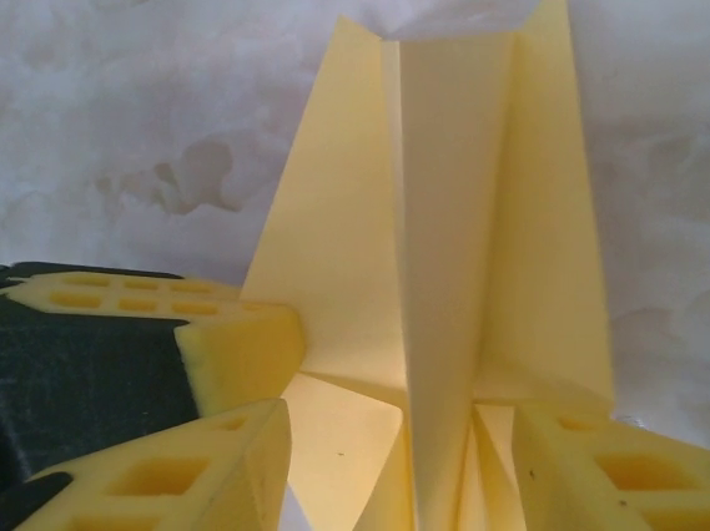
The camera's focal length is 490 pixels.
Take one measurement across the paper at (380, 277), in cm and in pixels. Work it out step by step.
Real span ≈ 9.8 cm
Opposite edges: (242, 295), (597, 249)
Span in pixels = sqrt((597 - 242)^2 + (295 - 249)^2) = 358 px
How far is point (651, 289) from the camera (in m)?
0.12
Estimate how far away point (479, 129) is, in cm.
12.4
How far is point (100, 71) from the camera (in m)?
0.20
